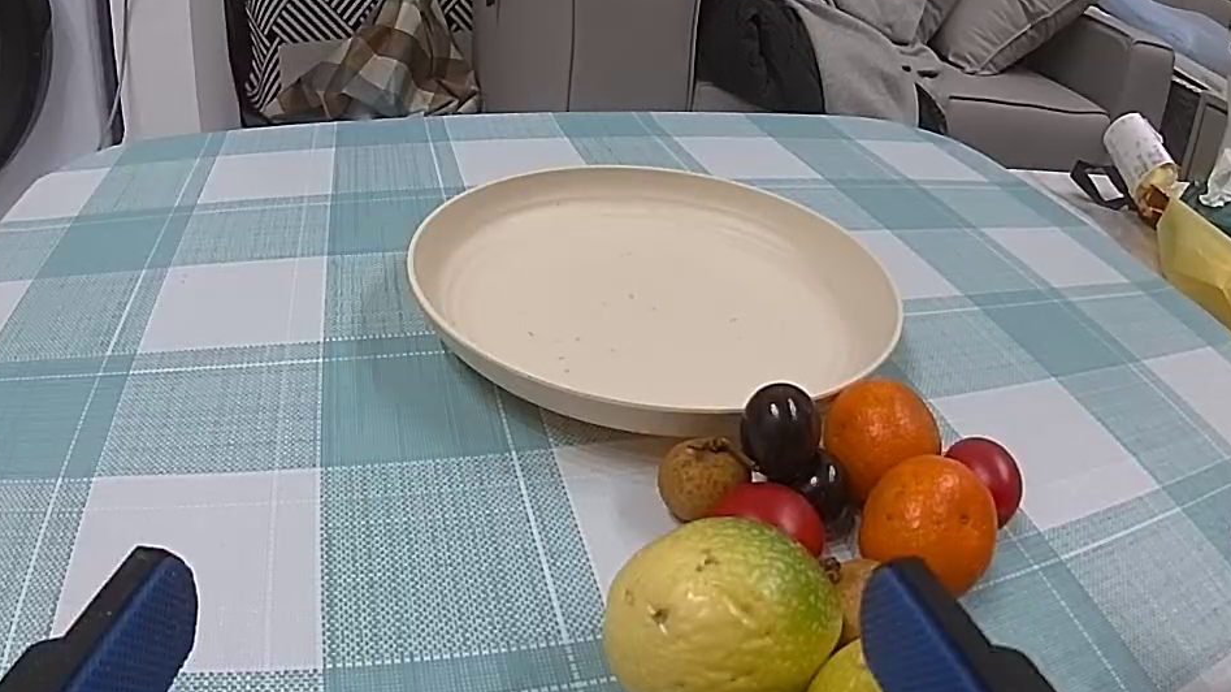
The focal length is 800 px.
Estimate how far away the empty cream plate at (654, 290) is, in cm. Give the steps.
True size ~ 19.2 cm
Edges: (405, 269), (901, 335)
Size in pixels = sqrt((901 - 405)**2 + (335 - 269)**2) = 500 px
Depth = focal length * true size / size in pixels = 800 * 19.2 / 500 = 30.7 cm
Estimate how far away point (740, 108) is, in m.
1.065
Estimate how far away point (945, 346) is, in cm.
31.6
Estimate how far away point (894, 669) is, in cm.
9.7
